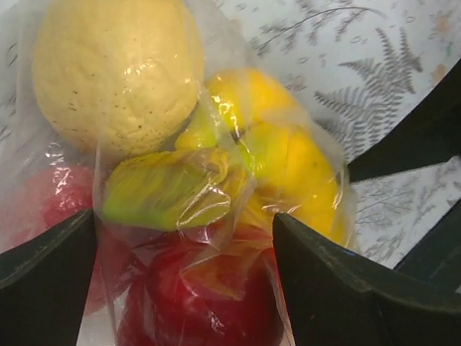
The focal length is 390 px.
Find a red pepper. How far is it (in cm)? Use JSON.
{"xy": [197, 343], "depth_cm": 11.7}
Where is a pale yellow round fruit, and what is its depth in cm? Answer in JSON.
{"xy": [119, 54], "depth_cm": 14.4}
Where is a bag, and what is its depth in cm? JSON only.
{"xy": [152, 123], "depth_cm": 15.2}
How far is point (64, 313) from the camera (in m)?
0.111
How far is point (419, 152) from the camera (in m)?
0.232
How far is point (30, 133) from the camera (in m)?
0.202
